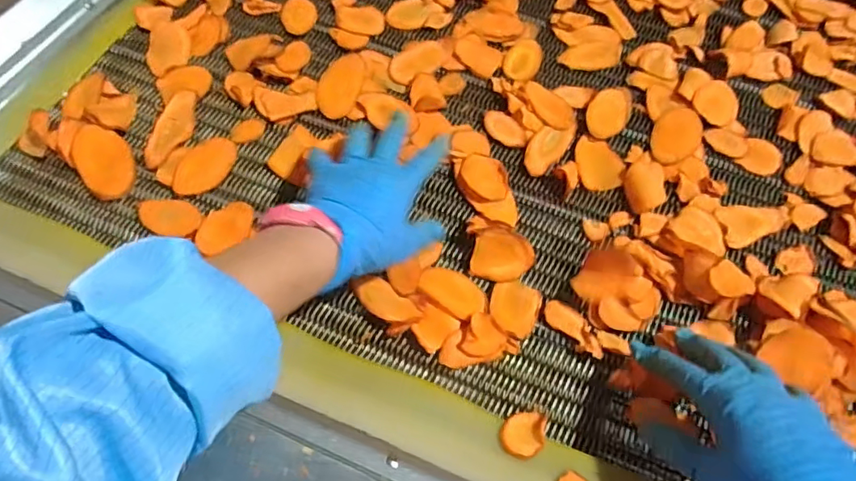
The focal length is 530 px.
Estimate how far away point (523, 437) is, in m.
0.367
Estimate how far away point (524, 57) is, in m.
0.551
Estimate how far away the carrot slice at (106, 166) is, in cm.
46.3
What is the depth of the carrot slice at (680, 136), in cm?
51.3
